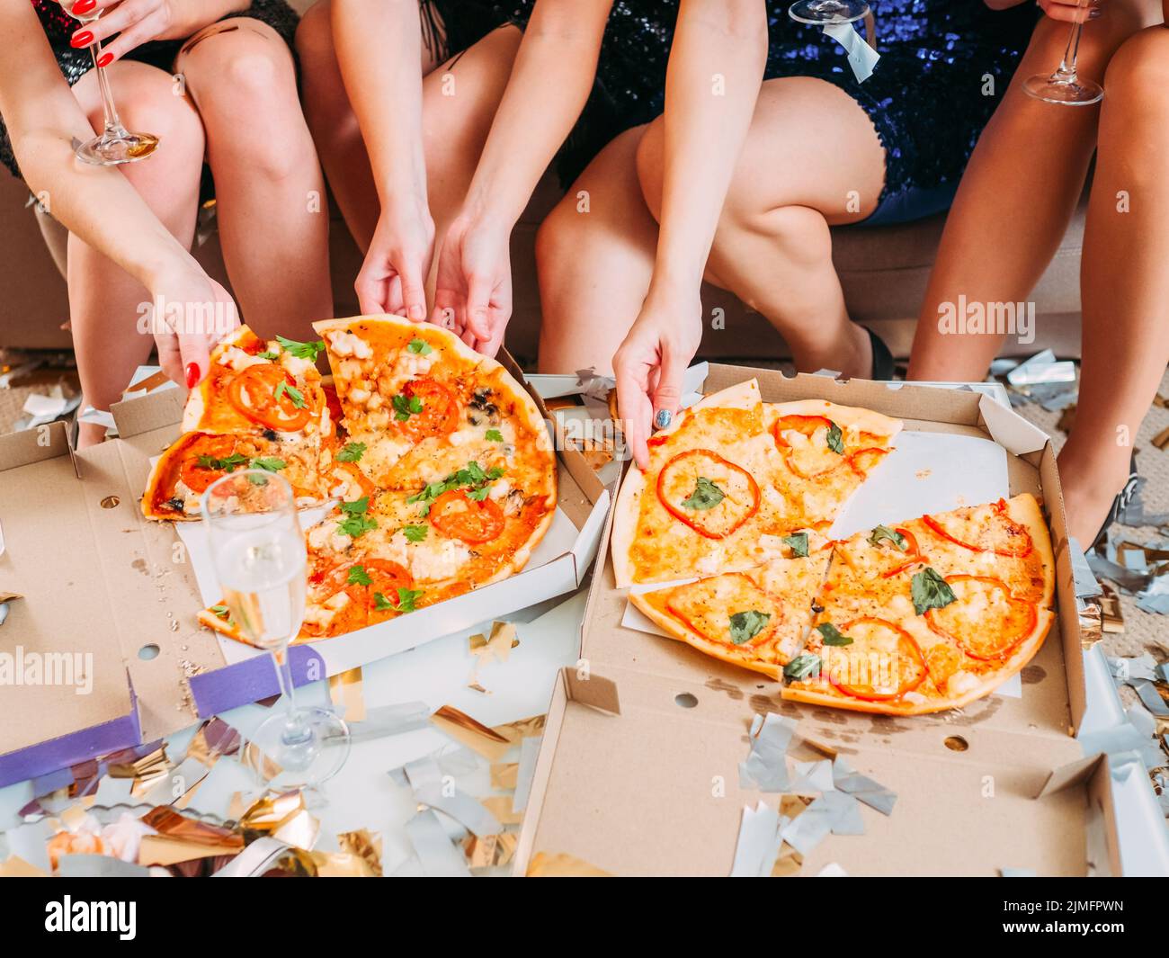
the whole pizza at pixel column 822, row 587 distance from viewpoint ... 93 centimetres.
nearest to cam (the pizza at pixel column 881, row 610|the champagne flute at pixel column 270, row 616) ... The champagne flute.
